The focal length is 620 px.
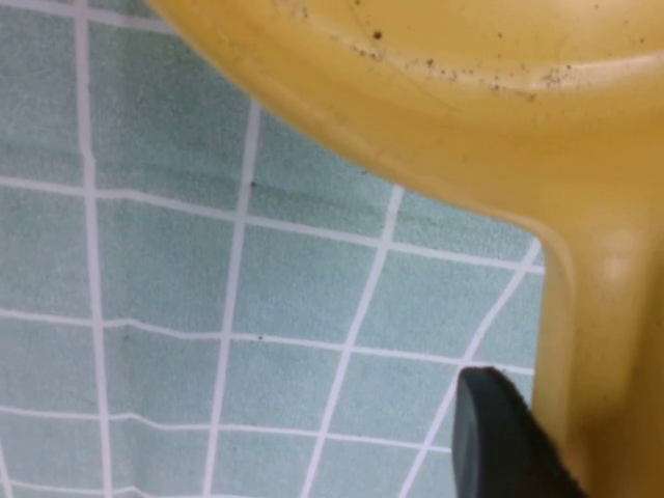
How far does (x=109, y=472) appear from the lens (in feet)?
0.790

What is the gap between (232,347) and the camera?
20.1 centimetres

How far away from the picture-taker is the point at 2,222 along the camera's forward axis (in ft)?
0.557

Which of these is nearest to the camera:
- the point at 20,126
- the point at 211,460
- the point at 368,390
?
the point at 20,126

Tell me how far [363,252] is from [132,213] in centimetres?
6.5

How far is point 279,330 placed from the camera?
19.6 centimetres

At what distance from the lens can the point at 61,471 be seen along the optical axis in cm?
24.1

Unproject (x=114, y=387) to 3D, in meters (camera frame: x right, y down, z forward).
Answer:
(-0.074, 0.046, 0.212)

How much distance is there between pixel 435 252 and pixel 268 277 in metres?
0.049

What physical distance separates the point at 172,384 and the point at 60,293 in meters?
0.049

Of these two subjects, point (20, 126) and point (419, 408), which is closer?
point (20, 126)

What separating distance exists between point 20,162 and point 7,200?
13 mm

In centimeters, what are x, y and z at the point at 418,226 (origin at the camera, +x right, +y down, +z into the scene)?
(2.4, -0.7, 17.2)

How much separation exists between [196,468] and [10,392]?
0.072 meters

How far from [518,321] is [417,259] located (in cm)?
4.0

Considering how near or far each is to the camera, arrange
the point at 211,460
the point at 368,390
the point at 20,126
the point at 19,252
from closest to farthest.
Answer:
1. the point at 20,126
2. the point at 19,252
3. the point at 368,390
4. the point at 211,460

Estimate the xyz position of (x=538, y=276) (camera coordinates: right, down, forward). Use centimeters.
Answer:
(6.0, 0.7, 18.2)

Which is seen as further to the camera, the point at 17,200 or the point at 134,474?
the point at 134,474

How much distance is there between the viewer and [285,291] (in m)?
0.187

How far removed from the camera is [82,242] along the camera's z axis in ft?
0.573

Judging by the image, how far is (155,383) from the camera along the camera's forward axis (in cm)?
21.1

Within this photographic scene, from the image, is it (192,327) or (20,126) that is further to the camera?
(192,327)

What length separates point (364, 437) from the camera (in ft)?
0.745
